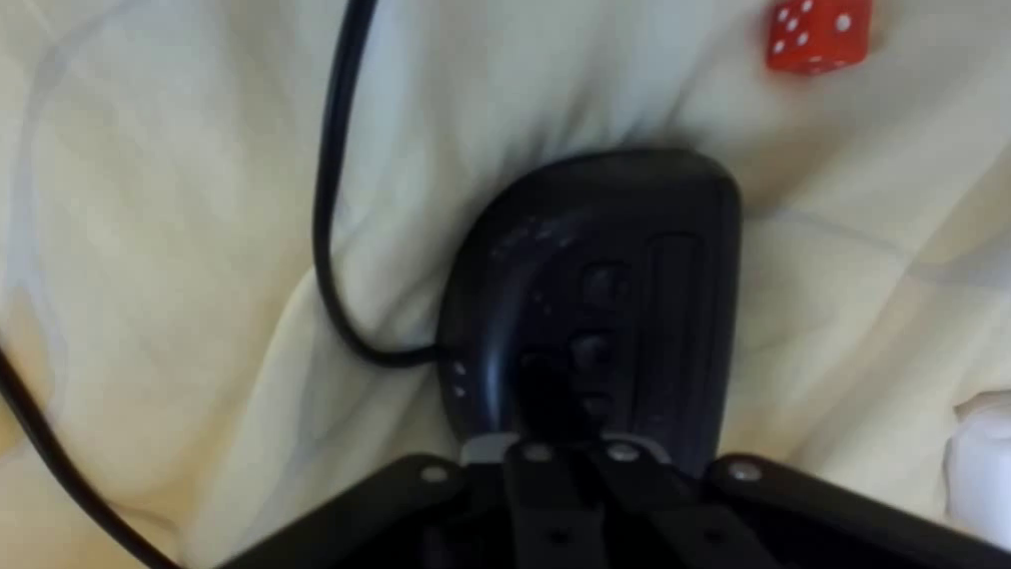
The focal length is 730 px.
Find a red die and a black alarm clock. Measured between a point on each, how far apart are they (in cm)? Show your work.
Red die: pixel (819, 31), depth ≈ 16.6 cm
Black alarm clock: pixel (622, 212), depth ≈ 15.2 cm
Difference across the image ≈ 6.5 cm
Depth difference = 16.6 - 15.2 = 1.4 cm
Straight-line distance = √(difference across the image² + depth difference²) = √(6.5² + 1.4²) = 6.6 cm
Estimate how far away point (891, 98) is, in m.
0.175
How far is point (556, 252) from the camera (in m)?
0.152
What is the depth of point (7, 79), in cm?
15.1
